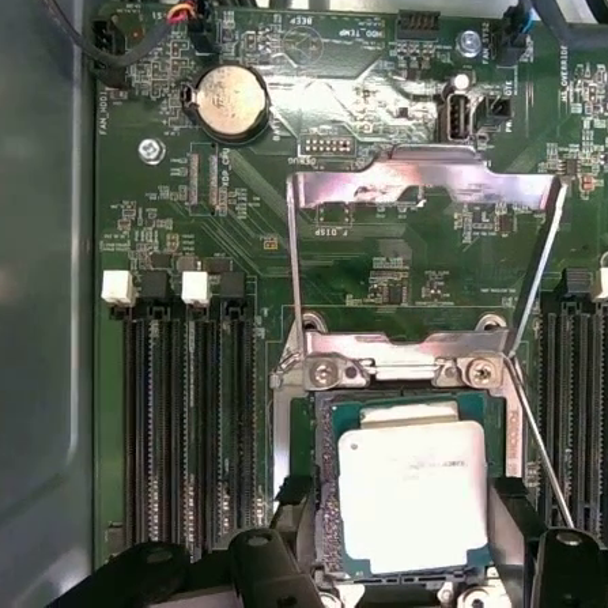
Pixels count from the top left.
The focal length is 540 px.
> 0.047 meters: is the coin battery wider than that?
Nope
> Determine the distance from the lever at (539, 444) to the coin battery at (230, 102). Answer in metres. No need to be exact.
0.14
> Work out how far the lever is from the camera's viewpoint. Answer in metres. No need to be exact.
0.17
